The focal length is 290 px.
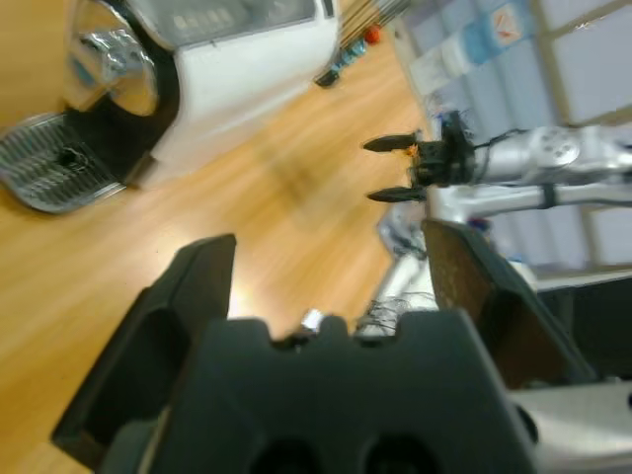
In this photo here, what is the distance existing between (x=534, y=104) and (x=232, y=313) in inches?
105.64

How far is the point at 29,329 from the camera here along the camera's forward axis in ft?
0.809

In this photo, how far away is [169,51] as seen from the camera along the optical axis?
159mm

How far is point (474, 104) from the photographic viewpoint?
230.2 centimetres

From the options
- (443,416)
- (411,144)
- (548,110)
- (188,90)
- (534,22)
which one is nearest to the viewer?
(443,416)

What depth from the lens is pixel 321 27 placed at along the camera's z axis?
0.253m

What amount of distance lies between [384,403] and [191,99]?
0.648 feet

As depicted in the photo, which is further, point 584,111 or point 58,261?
point 584,111

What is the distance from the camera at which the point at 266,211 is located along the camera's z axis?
449 mm

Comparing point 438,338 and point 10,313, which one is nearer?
point 438,338

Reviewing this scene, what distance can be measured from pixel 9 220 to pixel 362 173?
0.568 m

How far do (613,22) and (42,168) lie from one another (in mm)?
2827

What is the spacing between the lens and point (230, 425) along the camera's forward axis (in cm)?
4.3

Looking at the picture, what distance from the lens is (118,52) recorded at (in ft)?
0.525

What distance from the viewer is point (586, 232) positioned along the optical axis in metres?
2.204

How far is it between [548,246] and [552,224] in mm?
198

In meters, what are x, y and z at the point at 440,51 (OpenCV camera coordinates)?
(0.802, -1.385, 1.976)

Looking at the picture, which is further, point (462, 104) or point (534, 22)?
point (462, 104)

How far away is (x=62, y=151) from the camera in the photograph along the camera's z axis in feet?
0.863

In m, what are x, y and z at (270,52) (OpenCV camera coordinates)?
(-0.038, -0.147, 0.212)

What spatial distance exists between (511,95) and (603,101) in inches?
22.79

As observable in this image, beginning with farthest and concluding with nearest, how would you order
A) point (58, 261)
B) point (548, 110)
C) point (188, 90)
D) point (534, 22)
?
point (548, 110)
point (534, 22)
point (58, 261)
point (188, 90)

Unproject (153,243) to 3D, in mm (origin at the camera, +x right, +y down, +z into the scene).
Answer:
(-190, -14, 330)
